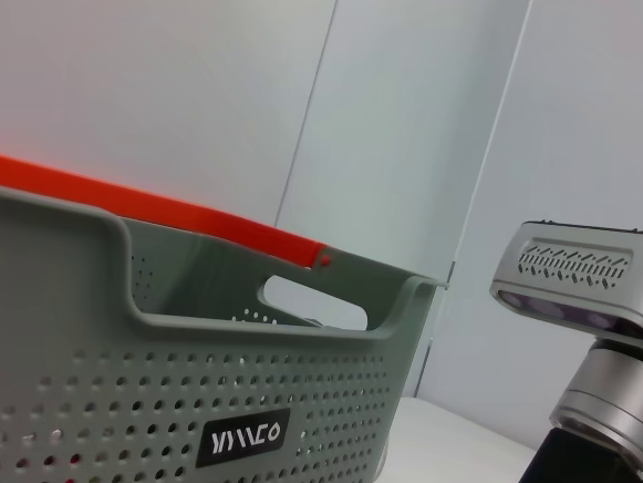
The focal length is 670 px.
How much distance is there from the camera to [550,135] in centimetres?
91.2

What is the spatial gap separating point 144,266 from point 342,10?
323mm

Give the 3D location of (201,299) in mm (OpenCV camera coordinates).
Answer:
(-105, 51, 593)

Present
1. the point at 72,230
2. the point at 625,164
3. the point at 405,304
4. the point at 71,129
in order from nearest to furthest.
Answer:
the point at 72,230, the point at 405,304, the point at 71,129, the point at 625,164

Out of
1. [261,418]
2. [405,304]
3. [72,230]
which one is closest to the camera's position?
[72,230]

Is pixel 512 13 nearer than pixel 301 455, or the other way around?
pixel 301 455

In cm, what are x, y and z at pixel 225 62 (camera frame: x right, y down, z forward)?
(-8.3, -15.4, 58.4)

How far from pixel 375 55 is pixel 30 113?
0.38 metres

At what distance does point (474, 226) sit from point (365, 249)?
23.1 centimetres

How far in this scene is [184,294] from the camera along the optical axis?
59.2cm

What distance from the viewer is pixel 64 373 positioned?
0.24 metres

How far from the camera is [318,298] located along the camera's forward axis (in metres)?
0.79

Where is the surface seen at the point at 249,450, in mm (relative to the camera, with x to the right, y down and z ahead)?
(-35, 100, 324)

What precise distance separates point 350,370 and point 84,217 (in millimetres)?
196

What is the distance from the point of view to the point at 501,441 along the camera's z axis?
87.7 cm

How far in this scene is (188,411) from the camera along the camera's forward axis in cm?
28.9

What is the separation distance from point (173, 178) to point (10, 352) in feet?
1.18

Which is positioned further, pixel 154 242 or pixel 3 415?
pixel 154 242

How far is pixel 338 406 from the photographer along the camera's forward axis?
1.236ft

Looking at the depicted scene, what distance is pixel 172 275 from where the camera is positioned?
57.9cm

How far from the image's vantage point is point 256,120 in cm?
62.5

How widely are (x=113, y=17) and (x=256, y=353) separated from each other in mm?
316

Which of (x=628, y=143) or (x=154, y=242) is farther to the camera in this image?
(x=628, y=143)
